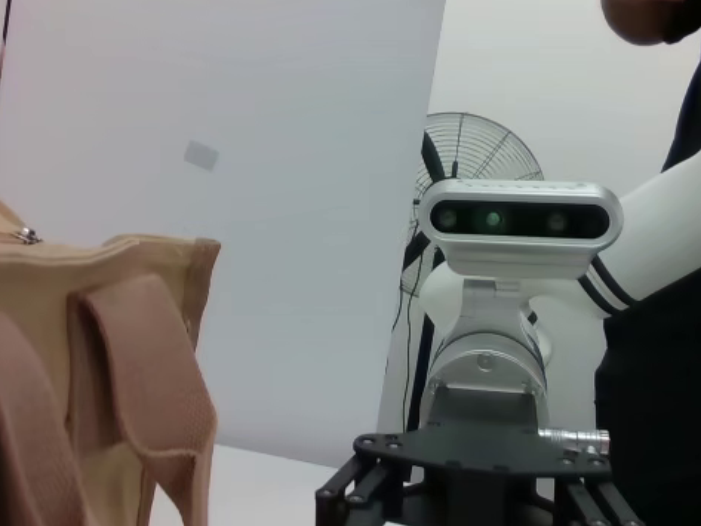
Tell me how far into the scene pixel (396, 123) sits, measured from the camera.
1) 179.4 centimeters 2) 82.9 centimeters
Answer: 2
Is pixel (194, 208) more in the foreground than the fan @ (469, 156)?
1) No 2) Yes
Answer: 2
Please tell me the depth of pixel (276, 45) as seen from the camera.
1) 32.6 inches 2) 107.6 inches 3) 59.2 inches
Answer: 1
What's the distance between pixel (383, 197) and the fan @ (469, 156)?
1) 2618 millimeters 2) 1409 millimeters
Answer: 2
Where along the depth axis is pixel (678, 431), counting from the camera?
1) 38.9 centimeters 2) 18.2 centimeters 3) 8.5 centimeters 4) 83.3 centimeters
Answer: 4
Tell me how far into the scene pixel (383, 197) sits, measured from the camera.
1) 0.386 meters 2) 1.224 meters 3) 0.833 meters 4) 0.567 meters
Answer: 3
